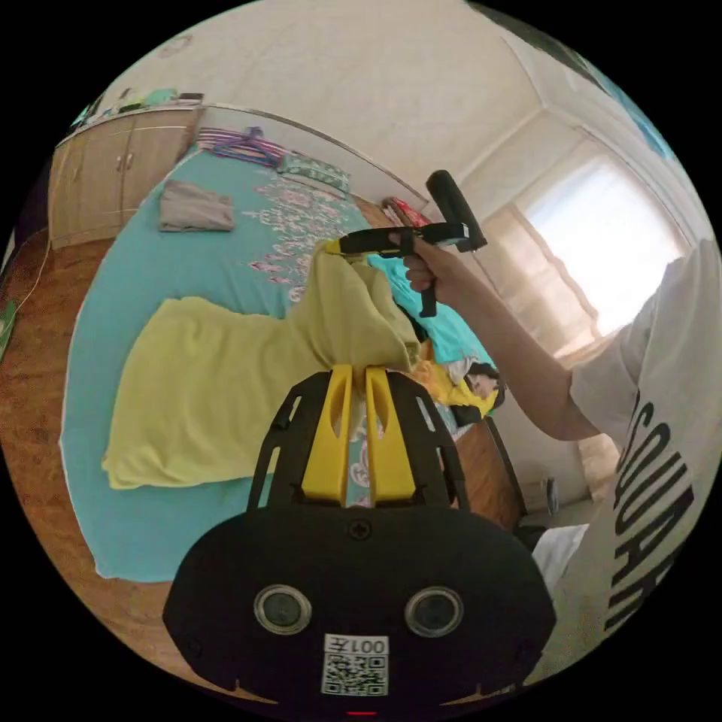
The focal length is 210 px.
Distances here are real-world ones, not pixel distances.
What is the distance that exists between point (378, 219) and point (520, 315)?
4.048 feet

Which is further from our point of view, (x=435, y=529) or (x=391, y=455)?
(x=391, y=455)

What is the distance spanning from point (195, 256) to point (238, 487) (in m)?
0.463

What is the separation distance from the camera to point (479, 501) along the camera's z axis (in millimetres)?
1235

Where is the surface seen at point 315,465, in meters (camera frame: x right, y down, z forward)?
(-0.018, 0.035, 0.069)

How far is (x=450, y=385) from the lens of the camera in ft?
1.946

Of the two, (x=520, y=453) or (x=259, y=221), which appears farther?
(x=520, y=453)

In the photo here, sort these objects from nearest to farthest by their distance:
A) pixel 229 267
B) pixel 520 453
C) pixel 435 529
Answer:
pixel 435 529 → pixel 229 267 → pixel 520 453

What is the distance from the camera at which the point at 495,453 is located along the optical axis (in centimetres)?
164.8

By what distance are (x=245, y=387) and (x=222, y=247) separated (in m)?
0.381

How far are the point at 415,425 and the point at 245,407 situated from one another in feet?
0.841

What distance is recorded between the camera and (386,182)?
1.319m

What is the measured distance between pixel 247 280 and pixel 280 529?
1.556 feet

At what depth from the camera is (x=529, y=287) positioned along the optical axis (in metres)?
1.213

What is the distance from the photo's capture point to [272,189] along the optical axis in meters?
0.680

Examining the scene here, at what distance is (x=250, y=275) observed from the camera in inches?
15.88

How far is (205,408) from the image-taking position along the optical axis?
0.230 metres

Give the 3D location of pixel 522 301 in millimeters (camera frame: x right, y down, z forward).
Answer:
(1158, -482, 1269)

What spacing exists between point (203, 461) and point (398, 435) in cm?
26.2

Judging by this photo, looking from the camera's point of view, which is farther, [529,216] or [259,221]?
[529,216]

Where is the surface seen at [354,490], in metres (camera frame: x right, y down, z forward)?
(-0.018, 0.197, 0.305)

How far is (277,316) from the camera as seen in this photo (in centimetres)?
39.3

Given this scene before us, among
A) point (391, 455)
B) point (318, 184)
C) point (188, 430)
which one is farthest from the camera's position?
point (318, 184)
